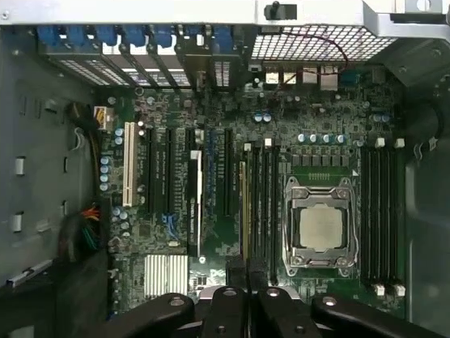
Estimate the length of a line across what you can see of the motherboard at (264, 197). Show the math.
True size: about 30.7 cm
Opposite edges: (109, 205), (402, 191)
Size in pixels = sqrt((402 - 109)^2 + (205 - 191)^2) = 293 px
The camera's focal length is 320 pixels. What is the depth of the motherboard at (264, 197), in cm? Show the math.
Depth = focal length * true size / size in pixels = 320 * 30.7 / 293 = 33.5 cm
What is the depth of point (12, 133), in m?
0.211
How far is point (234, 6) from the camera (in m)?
0.192
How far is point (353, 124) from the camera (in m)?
0.340
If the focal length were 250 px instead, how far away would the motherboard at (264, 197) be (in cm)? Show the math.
Depth = focal length * true size / size in pixels = 250 * 30.7 / 293 = 26.2 cm
